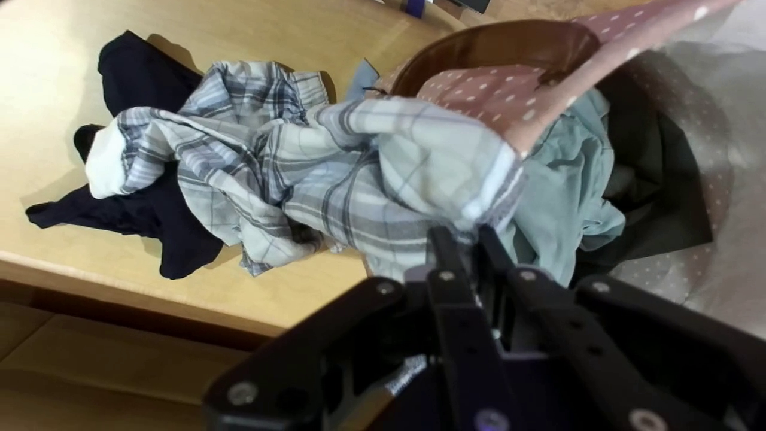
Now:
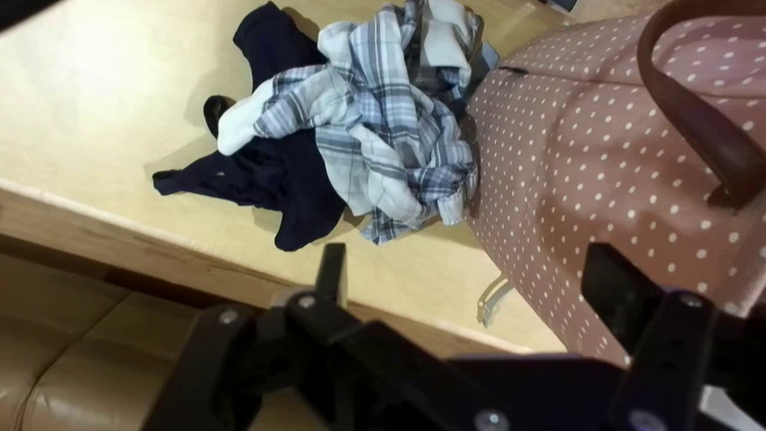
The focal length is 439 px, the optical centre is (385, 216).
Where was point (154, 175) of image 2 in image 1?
[28, 209]
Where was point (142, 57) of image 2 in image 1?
[4, 89]
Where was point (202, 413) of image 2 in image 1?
on the gripper
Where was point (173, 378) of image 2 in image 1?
on the gripper
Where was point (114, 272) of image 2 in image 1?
[42, 293]
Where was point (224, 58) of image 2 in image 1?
[92, 87]
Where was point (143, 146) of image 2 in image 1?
[17, 180]
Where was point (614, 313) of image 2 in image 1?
on the gripper
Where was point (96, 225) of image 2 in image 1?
hidden
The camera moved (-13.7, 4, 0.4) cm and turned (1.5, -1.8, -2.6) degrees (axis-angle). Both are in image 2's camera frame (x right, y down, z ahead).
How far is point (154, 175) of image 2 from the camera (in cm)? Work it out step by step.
Match in image 1: (28, 209)
Lens distortion: small
With the camera's turn undone = (28, 209) rotated by (-1.5, 1.8, 2.6) degrees = (51, 205)
Shift in x = 51 - 154 = -103 px
Pixels from centre = 51 - 385 = -334 px
Depth = (focal length × move right - pixels from centre × move ahead) / shift = (439 × (-13.7) - (-334) × 0.4) / (-103) = (-6014.3 - (-133.6)) / (-103) = -5880.7 / (-103) = 57.1 cm
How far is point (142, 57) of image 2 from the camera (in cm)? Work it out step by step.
Match in image 1: (4, 89)
Lens distortion: small
With the camera's turn undone = (4, 89) rotated by (-1.5, 1.8, 2.6) degrees = (36, 88)
Shift in x = 36 - 142 = -106 px
Pixels from centre = 36 - 385 = -349 px
Depth = (focal length × move right - pixels from centre × move ahead) / shift = (439 × (-13.7) - (-349) × 0.4) / (-106) = (-6014.3 - (-139.6)) / (-106) = -5874.7 / (-106) = 55.4 cm
